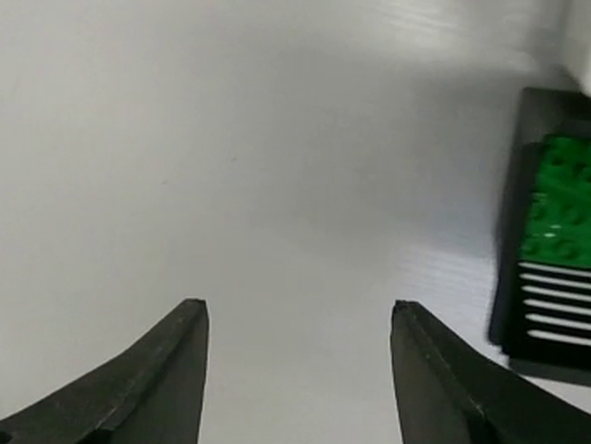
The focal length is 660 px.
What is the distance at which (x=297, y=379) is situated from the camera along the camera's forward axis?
0.36 meters

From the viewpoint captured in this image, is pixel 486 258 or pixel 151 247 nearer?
pixel 486 258

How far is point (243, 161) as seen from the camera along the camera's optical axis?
331mm

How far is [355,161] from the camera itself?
0.32 meters

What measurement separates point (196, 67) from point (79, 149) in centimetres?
8.2

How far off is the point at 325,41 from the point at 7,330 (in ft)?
0.86

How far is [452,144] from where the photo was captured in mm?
302

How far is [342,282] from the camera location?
33.8cm

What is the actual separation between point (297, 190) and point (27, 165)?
0.15m

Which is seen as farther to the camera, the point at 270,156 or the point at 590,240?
the point at 270,156

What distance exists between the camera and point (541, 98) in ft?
0.83

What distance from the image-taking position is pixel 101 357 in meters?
0.39

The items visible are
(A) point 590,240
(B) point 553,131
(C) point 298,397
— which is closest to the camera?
(B) point 553,131

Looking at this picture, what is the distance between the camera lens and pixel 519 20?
0.912 feet

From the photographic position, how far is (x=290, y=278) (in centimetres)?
34.5

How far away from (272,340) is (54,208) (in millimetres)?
141

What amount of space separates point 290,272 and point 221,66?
0.11 meters

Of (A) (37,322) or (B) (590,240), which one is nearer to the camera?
(B) (590,240)

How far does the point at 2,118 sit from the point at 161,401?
0.994ft

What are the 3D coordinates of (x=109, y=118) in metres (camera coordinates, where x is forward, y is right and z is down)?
(0.342, -0.096, -0.054)

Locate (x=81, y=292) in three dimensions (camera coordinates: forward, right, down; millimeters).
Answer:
(382, -123, 40)

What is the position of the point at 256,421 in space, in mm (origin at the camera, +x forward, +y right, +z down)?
(380, -22, 115)

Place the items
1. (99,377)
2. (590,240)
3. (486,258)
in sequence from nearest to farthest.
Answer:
(99,377) → (590,240) → (486,258)
